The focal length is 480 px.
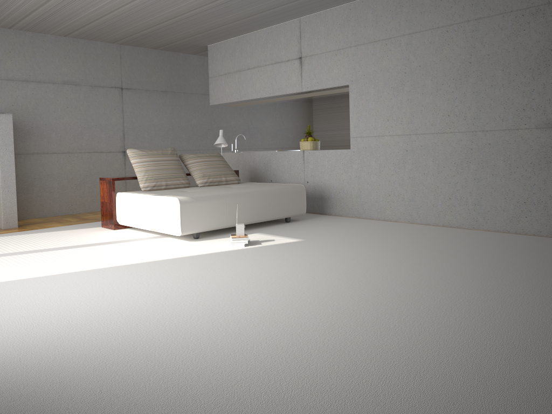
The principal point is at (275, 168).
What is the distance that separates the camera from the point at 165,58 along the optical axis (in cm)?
981

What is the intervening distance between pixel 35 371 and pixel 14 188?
17.9 feet

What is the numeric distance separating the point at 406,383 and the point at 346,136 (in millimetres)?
10345

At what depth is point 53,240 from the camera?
5.87 metres

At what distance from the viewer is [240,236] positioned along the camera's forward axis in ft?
17.2

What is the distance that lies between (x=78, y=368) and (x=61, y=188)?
672 cm

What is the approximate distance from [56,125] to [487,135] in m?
6.88

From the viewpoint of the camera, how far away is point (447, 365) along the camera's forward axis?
87.5 inches

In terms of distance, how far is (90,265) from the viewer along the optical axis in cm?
448

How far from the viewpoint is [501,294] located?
10.7 ft

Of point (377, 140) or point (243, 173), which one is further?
point (243, 173)

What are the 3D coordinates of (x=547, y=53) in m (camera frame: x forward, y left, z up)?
(5.10, -2.91, 1.24)

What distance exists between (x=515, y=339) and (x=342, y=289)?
4.07ft

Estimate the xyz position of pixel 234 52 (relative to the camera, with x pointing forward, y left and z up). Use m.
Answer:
(8.86, 0.77, 2.17)

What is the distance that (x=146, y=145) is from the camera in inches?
375

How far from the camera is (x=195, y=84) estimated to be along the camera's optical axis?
10.3 meters

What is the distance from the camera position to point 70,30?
26.2 feet

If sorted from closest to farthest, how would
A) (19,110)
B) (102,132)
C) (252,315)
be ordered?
(252,315)
(19,110)
(102,132)

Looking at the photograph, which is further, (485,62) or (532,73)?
(485,62)

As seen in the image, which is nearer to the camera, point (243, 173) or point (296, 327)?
point (296, 327)

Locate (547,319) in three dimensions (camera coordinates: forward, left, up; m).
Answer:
(2.76, -1.58, -0.88)

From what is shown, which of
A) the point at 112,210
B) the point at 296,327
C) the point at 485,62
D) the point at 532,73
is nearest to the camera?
the point at 296,327

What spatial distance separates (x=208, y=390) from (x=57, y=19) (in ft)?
22.7
